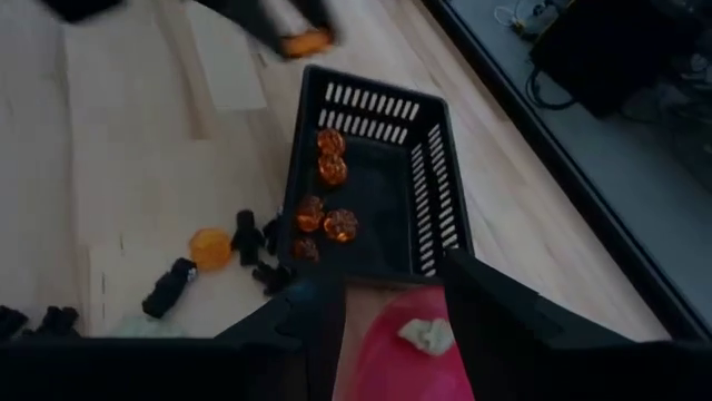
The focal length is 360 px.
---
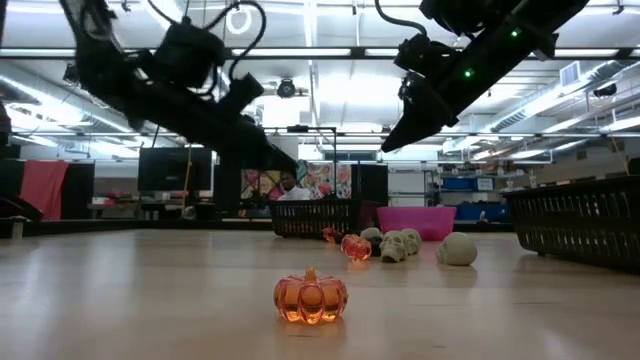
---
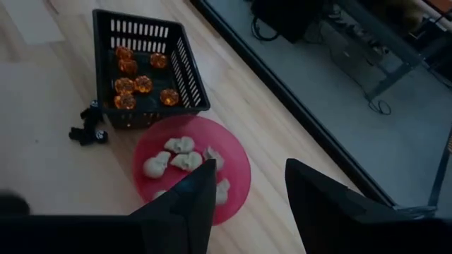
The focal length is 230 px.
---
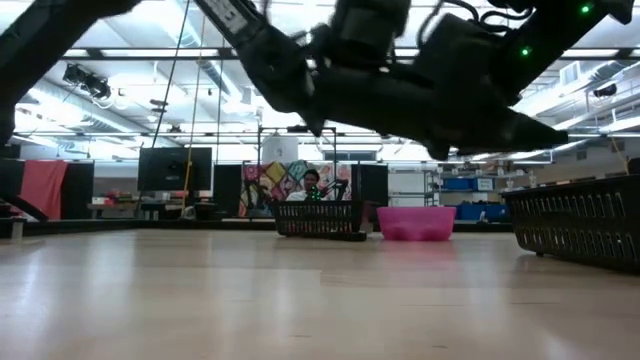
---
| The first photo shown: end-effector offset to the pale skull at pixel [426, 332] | 2.9 cm to the right, 9.0 cm down and 7.7 cm forward |
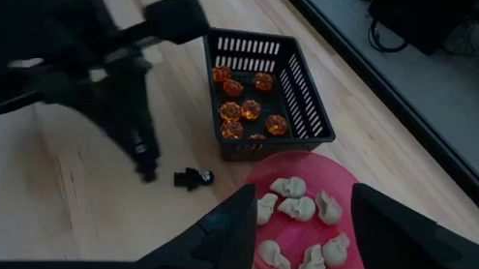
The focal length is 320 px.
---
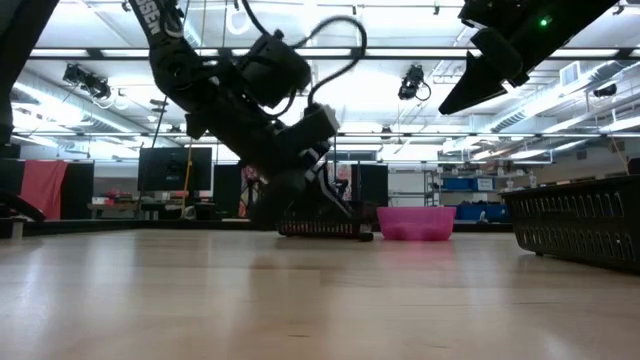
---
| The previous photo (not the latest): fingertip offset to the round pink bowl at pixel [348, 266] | 5.2 cm to the right, 13.1 cm down and 11.1 cm forward |
